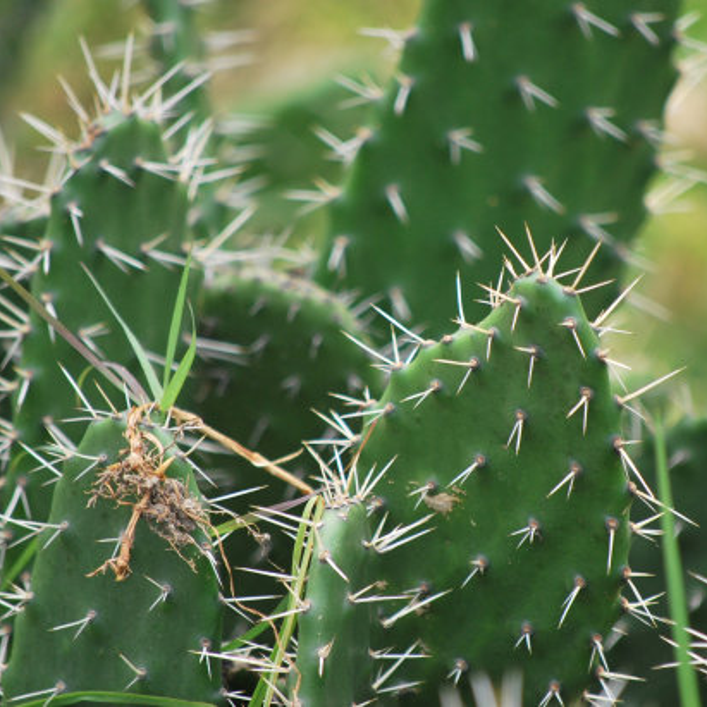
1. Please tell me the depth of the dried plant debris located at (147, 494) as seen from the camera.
It's roughly 74.5cm from the lens.
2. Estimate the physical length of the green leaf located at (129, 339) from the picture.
6.7cm or so.
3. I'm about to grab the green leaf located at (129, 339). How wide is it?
It measures about 0.4cm.
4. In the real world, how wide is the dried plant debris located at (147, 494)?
About 4.2cm, judging by the image.
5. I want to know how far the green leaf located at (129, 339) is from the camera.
80.8cm, roughly.
